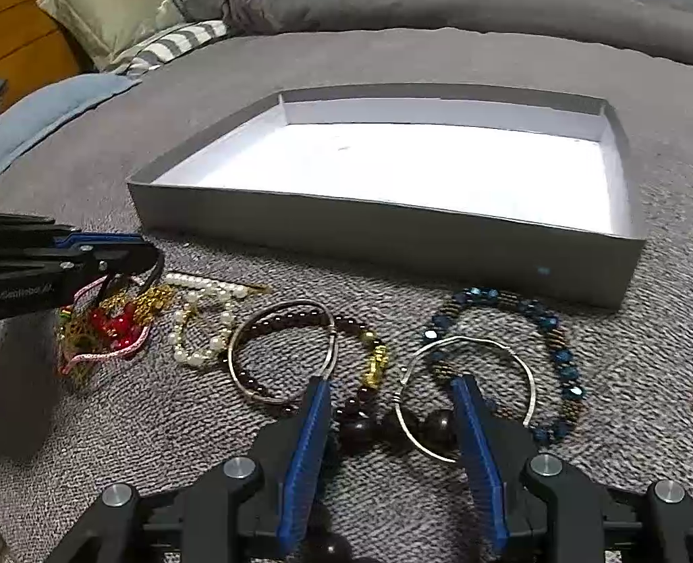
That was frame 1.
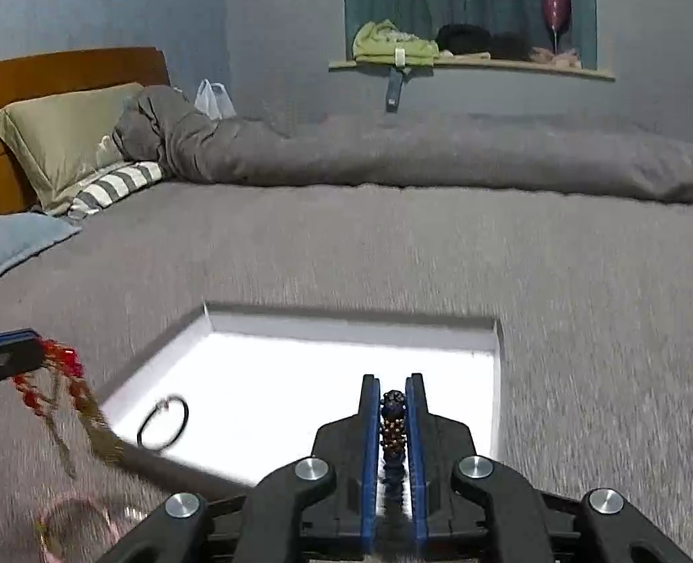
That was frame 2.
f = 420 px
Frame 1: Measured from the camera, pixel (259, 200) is one hundred ninety millimetres away.
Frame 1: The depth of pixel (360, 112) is three hundred forty millimetres.
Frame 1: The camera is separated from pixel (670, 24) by five hundred six millimetres.
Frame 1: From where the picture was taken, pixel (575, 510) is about fifty-six millimetres away.
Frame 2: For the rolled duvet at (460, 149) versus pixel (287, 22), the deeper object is pixel (287, 22).
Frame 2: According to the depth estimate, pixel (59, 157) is nine hundred eighty-two millimetres from the camera.
